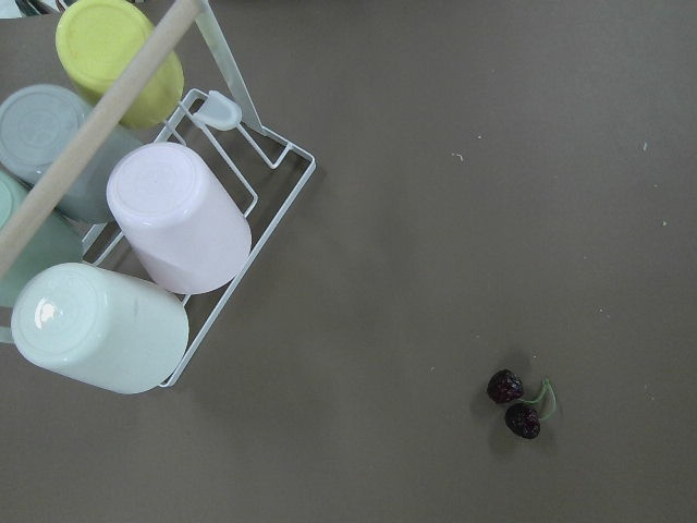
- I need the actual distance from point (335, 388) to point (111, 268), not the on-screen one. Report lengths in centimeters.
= 21.4
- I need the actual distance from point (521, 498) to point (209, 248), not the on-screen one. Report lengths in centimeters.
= 30.0
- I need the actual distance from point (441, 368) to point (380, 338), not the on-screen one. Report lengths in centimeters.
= 5.5
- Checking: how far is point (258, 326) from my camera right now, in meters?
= 0.418
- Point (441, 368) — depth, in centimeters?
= 41.0
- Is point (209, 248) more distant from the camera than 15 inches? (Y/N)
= N
